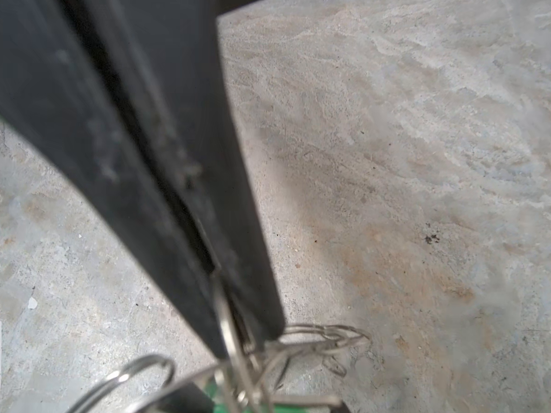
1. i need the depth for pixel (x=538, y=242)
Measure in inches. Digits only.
10.1
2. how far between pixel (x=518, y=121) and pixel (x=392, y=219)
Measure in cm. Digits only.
18.1
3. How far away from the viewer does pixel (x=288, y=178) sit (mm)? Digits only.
279
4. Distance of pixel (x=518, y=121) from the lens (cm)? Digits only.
32.6
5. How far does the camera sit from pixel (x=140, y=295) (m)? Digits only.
0.219
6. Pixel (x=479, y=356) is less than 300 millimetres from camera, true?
Yep
